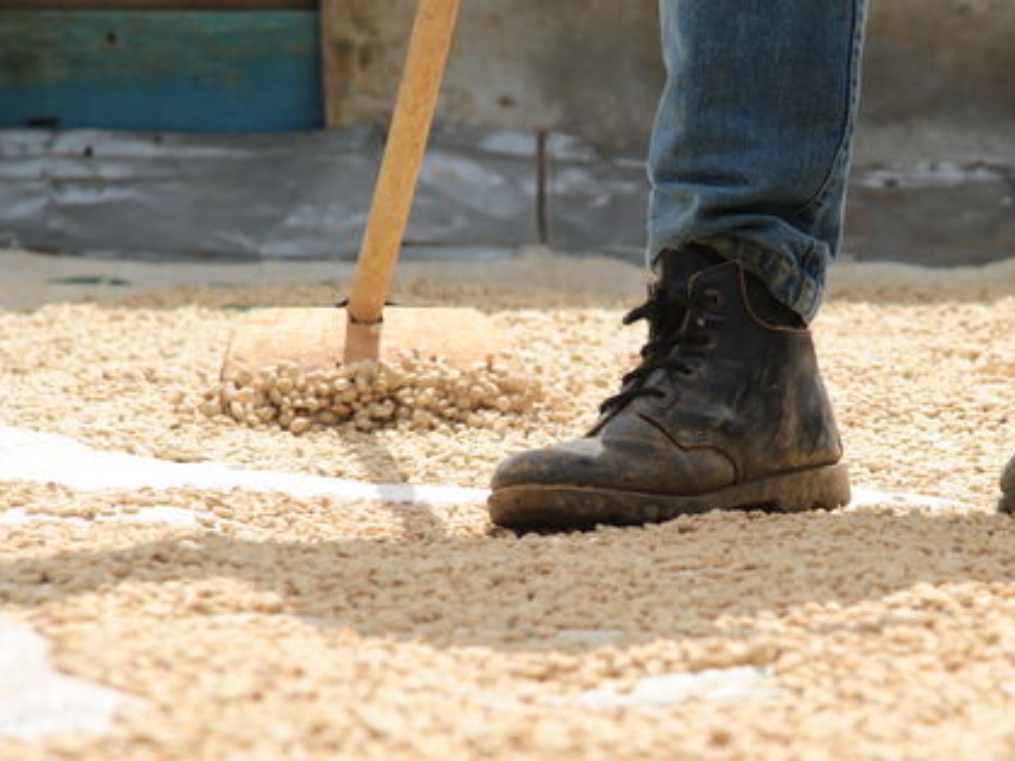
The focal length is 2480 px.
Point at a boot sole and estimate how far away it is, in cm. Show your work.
Position in the image: (662, 505)
Edge pixels: (492, 510), (846, 490)
Apparent size = sqrt((846 - 492)^2 + (510 - 490)^2) = 355 px
Physical size: about 27.6 cm
Depth = focal length * physical size / apparent size = 2480 * 27.6 / 355 = 192.8 cm
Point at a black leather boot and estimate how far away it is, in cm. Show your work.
Position in the image: (694, 418)
Edge pixels: (507, 527), (812, 345)
Apparent size = sqrt((812 - 507)^2 + (527 - 345)^2) = 355 px
Physical size: about 28.1 cm
Depth = focal length * physical size / apparent size = 2480 * 28.1 / 355 = 196.3 cm
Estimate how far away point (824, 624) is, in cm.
163.4
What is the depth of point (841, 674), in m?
1.546
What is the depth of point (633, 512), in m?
1.934
